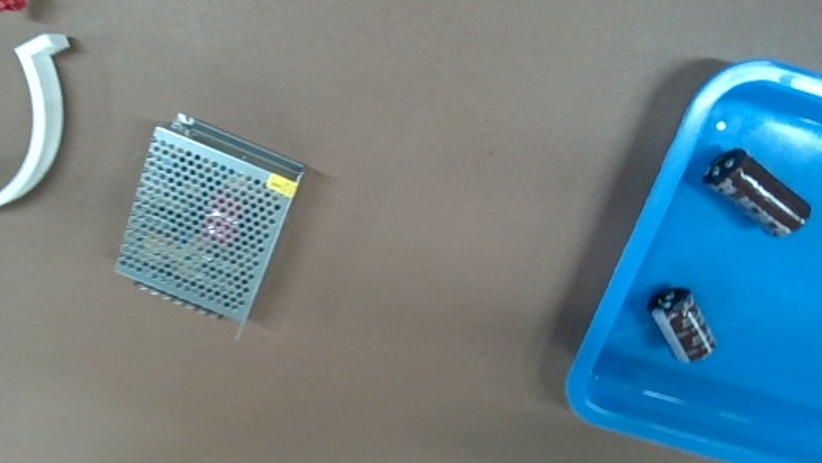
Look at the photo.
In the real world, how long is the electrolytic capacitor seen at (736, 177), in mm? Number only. 67
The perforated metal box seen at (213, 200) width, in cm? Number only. 9.9
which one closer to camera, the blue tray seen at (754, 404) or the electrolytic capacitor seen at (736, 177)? electrolytic capacitor
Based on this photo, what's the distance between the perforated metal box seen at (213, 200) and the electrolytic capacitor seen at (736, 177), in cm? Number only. 33.7
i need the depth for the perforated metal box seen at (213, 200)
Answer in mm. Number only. 404
